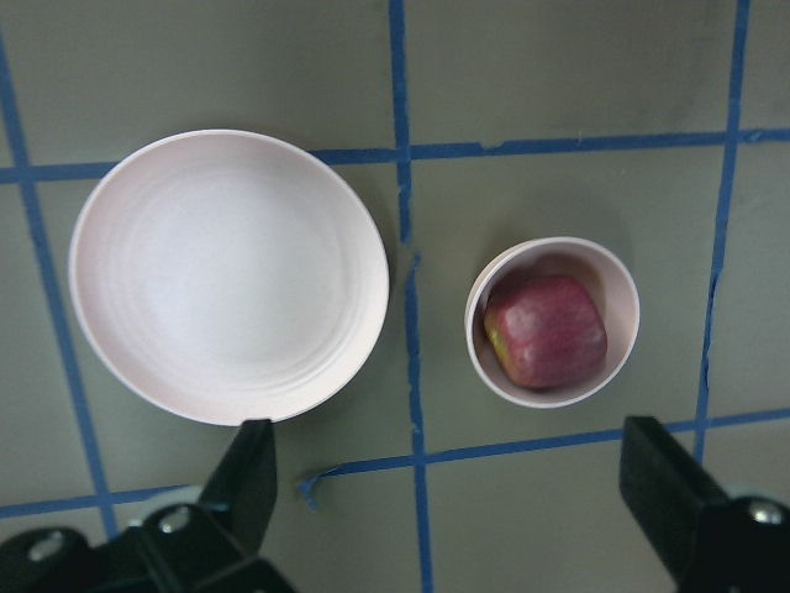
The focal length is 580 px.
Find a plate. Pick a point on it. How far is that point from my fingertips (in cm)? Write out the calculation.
Where the fingertips would meet: at (446, 434), depth ≈ 15.9 cm
Plate: at (228, 277), depth ≈ 38.9 cm
Forward = object depth - fingertip depth = 38.9 - 15.9 = 23.0 cm
Right of the fingertips ≈ -13.0 cm
Down from the fingertips ≈ -5.0 cm
Total distance = sqrt(forward^2 + right^2 + down^2) = sqrt(23.0^2 + (-13.0)^2 + (-5.0)^2) = 26.9 cm
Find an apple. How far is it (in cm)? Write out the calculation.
Position in the image: (544, 326)
Edges: (525, 279), (566, 383)
Apparent size = sqrt((566 - 525)^2 + (383 - 279)^2) = 112 px
Actual size ≈ 7.3 cm
Distance = focal length * actual size / apparent size = 580 * 7.3 / 112 = 37.8 cm
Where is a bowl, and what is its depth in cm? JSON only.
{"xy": [585, 260], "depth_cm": 39.4}
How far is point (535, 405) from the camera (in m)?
0.395
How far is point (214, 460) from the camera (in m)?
0.430
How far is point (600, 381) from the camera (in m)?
0.400
